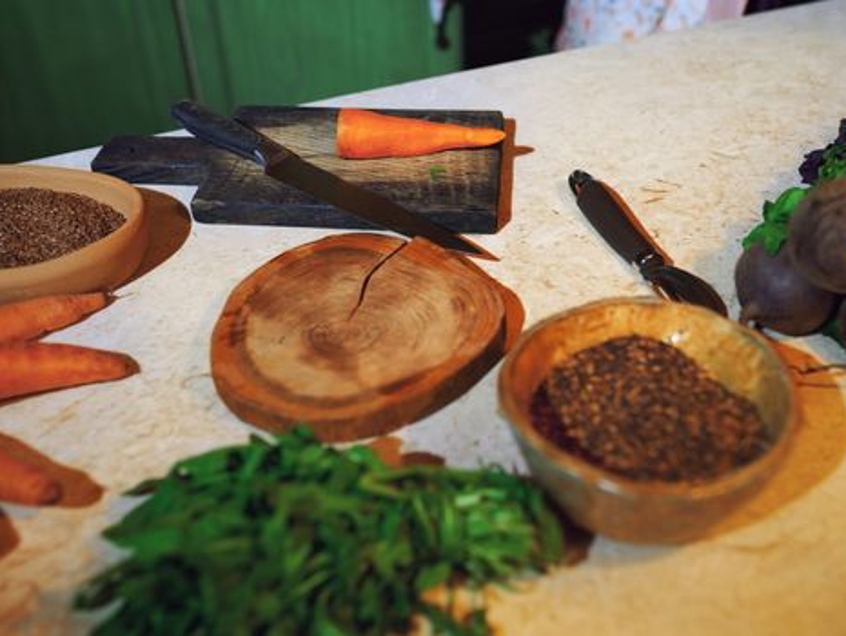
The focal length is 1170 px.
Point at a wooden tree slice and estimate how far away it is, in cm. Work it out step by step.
Location: (356, 335)
Edge pixels: (211, 364), (501, 309)
Span in pixels = sqrt((501 - 211)**2 + (364 - 309)**2) = 295 px
Actual span ~ 21.4 cm
Depth = focal length * actual span / span in pixels = 1170 * 21.4 / 295 = 84.9 cm
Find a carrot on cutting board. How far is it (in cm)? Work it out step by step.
Location: (403, 135)
Edge pixels: (336, 133), (503, 137)
Span in pixels = sqrt((503 - 336)**2 + (137 - 133)**2) = 167 px
Actual span ~ 15.2 cm
Depth = focal length * actual span / span in pixels = 1170 * 15.2 / 167 = 106.5 cm
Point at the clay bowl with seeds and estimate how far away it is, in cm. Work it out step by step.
Location: (649, 415)
Edge pixels: (500, 389), (790, 440)
Span in pixels = sqrt((790 - 500)**2 + (440 - 389)**2) = 294 px
Actual span ~ 18.6 cm
Depth = focal length * actual span / span in pixels = 1170 * 18.6 / 294 = 74.0 cm
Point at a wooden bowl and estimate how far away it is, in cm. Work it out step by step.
Location: (634, 495)
Edge pixels: (503, 415), (794, 418)
Span in pixels = sqrt((794 - 503)**2 + (418 - 415)**2) = 291 px
Actual span ~ 18.1 cm
Depth = focal length * actual span / span in pixels = 1170 * 18.1 / 291 = 72.8 cm
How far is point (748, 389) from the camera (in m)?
0.75
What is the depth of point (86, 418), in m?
0.82
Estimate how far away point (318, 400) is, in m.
0.79
